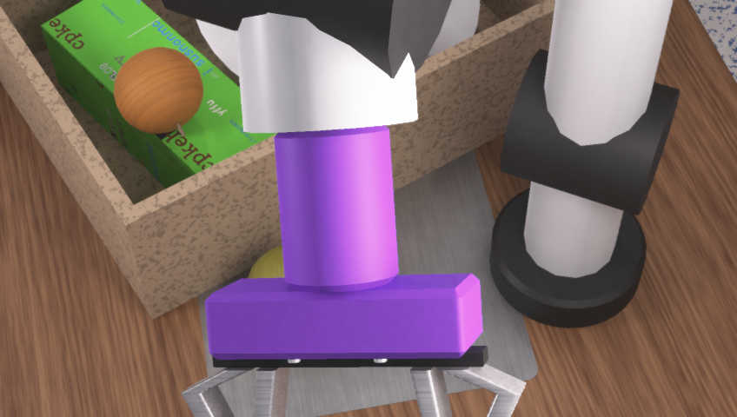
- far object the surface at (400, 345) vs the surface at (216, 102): The surface at (216, 102)
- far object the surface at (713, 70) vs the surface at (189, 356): The surface at (713, 70)
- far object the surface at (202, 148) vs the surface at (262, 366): The surface at (202, 148)
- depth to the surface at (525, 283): 938mm
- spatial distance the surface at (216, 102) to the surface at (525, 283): 267mm
